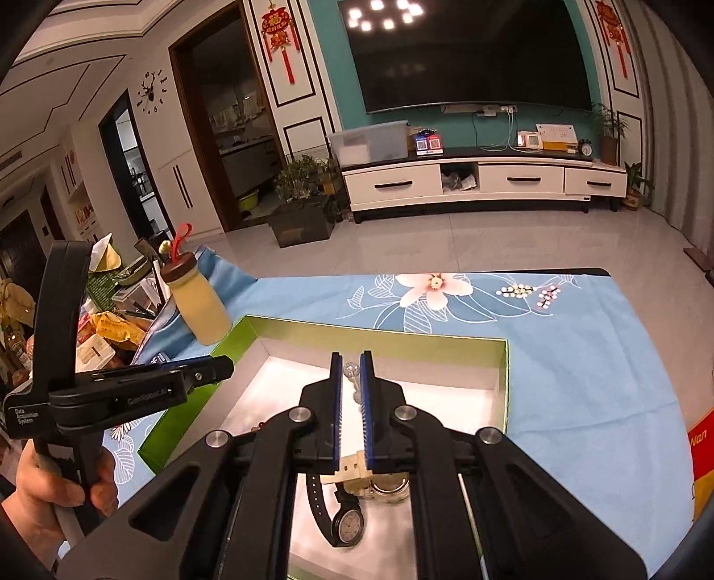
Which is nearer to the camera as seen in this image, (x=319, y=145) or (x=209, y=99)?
(x=319, y=145)

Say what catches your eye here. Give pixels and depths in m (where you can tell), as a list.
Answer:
- black watch [348, 529]
- cream-strapped watch [353, 469]: 0.155 m

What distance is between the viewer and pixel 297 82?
1535 mm

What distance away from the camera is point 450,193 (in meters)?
1.559

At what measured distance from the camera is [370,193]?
1671mm

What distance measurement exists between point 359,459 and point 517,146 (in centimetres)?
201.3

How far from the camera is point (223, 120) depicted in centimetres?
313.3

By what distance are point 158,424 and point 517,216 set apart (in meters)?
1.884

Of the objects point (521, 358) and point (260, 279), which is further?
point (260, 279)

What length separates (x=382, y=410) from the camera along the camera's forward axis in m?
0.085

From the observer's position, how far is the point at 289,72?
58.54 inches

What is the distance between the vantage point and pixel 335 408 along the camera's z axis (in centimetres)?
8.7

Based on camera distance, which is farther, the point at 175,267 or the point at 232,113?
the point at 232,113

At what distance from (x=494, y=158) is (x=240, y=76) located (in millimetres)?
3668

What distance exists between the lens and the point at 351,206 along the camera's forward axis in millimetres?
1769

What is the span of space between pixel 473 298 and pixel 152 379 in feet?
1.178

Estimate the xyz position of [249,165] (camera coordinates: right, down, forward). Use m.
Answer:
(-1.287, -1.546, 2.980)

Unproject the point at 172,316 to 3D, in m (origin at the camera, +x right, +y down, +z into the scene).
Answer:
(-0.293, 0.043, 0.373)
